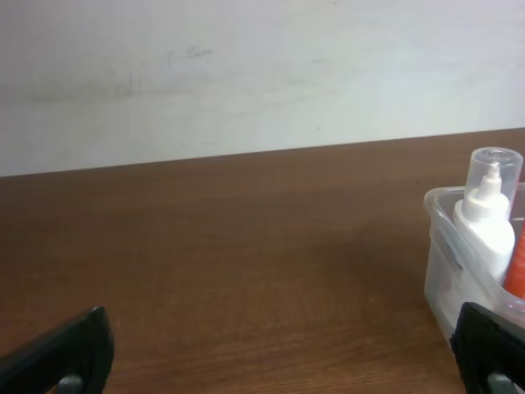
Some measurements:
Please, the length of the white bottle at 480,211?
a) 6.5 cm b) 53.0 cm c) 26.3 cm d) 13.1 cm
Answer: a
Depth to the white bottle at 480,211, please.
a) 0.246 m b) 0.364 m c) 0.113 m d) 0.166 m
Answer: a
